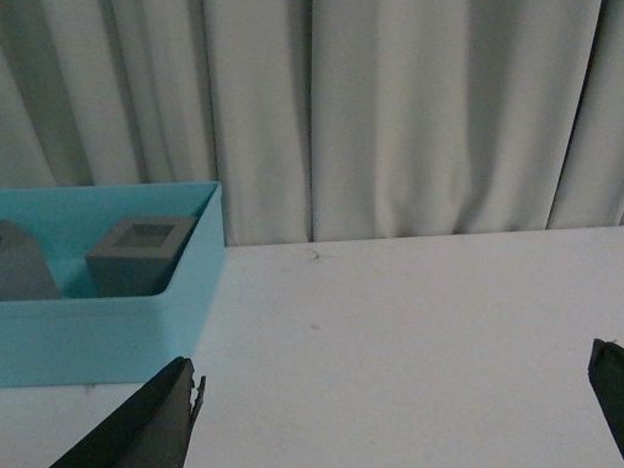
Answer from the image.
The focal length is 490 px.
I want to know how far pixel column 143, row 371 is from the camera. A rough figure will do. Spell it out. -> forty-four centimetres
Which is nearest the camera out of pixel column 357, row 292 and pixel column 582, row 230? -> pixel column 357, row 292
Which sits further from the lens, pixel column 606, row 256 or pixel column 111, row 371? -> pixel column 606, row 256
